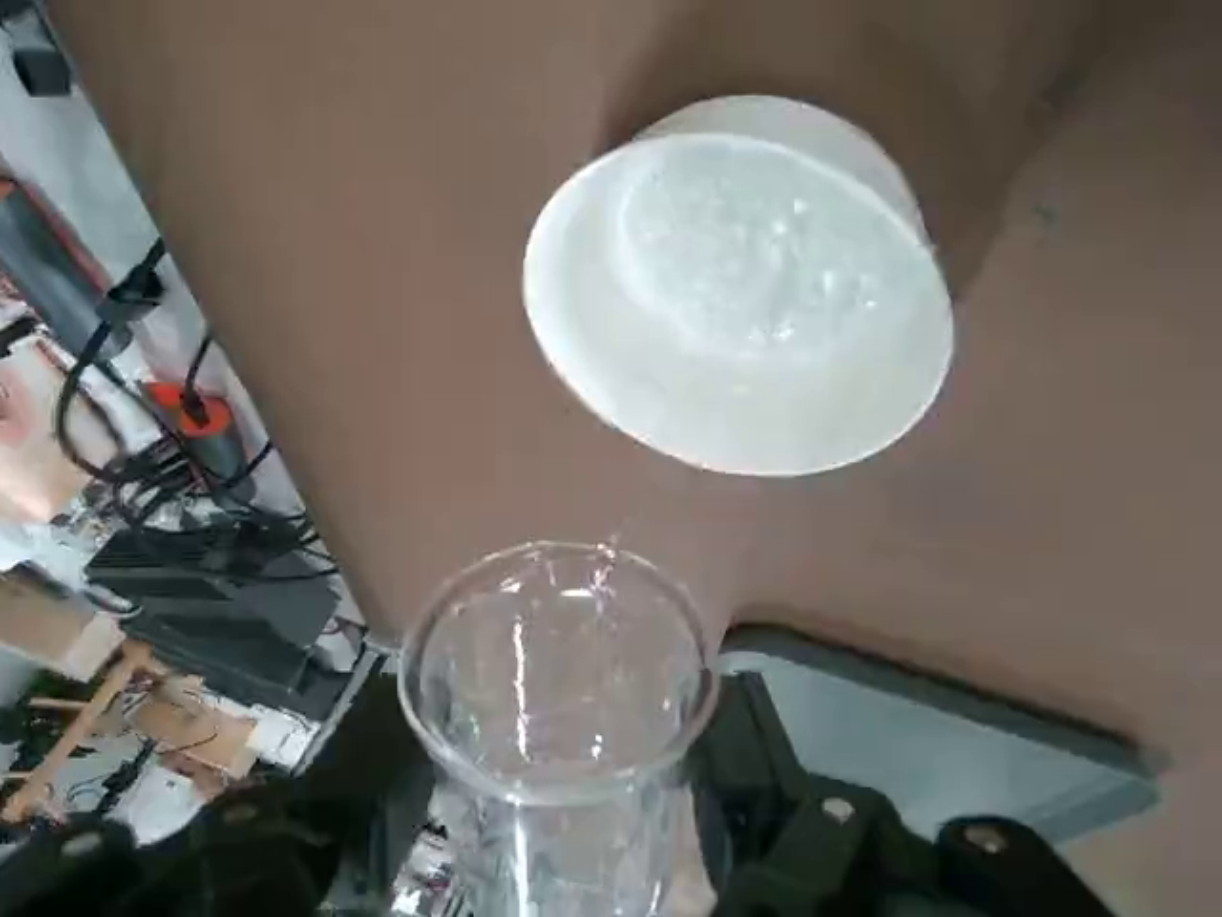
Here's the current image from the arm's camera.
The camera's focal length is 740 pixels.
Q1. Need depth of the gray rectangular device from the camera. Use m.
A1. ~0.455 metres

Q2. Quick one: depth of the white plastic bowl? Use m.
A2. ~0.227 metres

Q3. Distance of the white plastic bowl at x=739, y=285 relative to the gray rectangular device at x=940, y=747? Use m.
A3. ~0.363 metres

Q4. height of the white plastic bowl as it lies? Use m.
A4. ~0.048 metres

